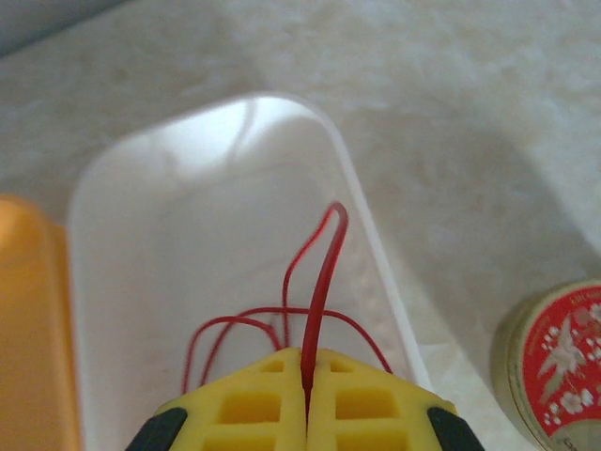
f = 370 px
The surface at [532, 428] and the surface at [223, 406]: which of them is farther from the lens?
surface at [532, 428]
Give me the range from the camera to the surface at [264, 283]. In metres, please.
0.246
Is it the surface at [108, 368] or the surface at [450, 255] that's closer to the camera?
surface at [108, 368]
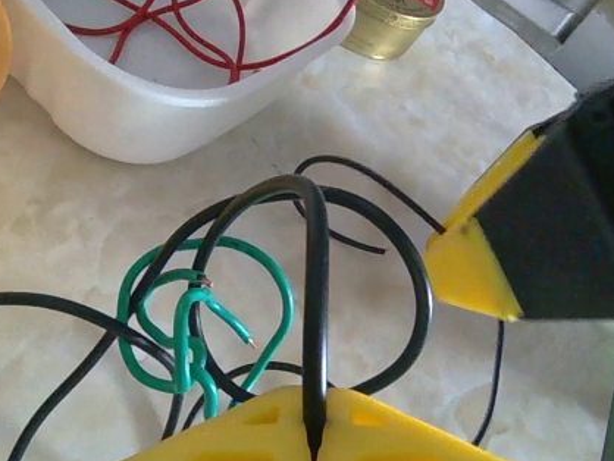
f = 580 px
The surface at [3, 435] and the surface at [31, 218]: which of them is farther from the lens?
surface at [31, 218]
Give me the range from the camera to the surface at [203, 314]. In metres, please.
0.240
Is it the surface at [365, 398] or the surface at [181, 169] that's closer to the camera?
surface at [365, 398]
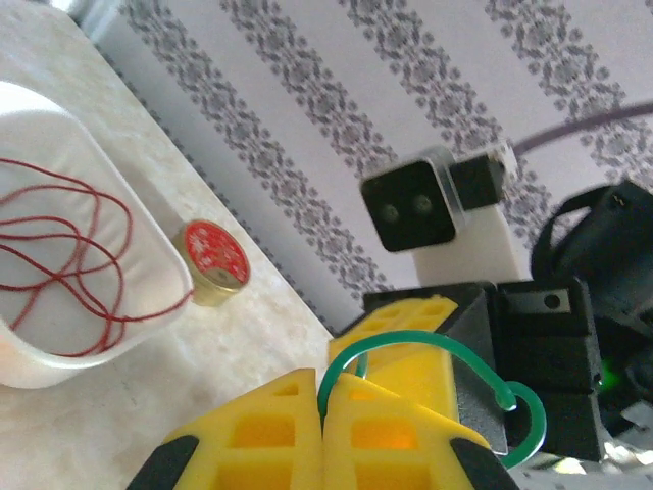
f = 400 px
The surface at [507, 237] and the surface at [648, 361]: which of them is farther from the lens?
surface at [648, 361]
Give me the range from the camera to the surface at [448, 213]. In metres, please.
0.177
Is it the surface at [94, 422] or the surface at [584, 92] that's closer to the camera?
surface at [94, 422]
